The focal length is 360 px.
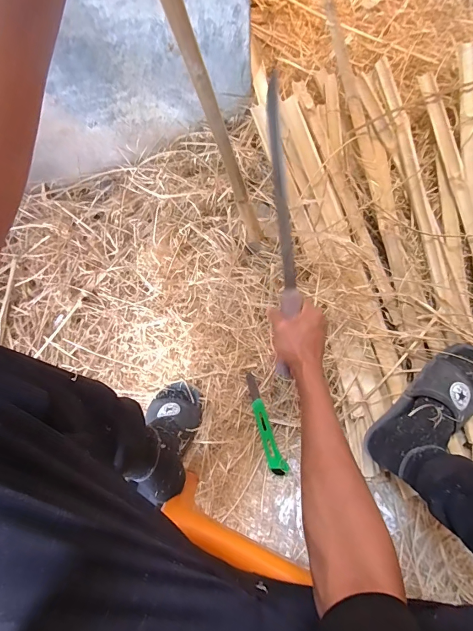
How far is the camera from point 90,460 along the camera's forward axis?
0.969ft

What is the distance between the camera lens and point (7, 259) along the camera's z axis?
2.806 ft

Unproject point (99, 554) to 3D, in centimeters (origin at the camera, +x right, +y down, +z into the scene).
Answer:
(-10.1, 17.8, 27.0)

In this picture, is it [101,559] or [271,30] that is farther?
[271,30]

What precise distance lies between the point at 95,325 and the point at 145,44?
0.548 m

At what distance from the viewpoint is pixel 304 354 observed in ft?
1.516

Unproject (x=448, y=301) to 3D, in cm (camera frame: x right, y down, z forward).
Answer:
(38.6, -2.5, 66.4)

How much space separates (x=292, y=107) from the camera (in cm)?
71.6

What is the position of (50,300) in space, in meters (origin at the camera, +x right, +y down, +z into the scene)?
(-0.412, -0.033, 0.805)

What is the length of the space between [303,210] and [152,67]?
0.391 meters

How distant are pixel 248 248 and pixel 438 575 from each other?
27.03 inches

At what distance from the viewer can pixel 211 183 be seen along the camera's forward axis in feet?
2.580

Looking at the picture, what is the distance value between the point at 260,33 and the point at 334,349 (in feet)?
3.295

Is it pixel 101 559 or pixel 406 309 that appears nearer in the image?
pixel 101 559

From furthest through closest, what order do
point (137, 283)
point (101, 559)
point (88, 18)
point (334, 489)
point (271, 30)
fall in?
point (271, 30), point (137, 283), point (88, 18), point (334, 489), point (101, 559)

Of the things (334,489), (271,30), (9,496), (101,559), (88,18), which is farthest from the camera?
(271,30)

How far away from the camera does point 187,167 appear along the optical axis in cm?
81.2

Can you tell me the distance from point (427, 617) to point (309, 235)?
1.869 feet

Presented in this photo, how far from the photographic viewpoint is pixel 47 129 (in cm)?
72.1

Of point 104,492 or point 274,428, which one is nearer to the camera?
point 104,492

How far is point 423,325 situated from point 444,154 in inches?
12.93

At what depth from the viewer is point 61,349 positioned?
2.581 ft

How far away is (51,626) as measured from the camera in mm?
267
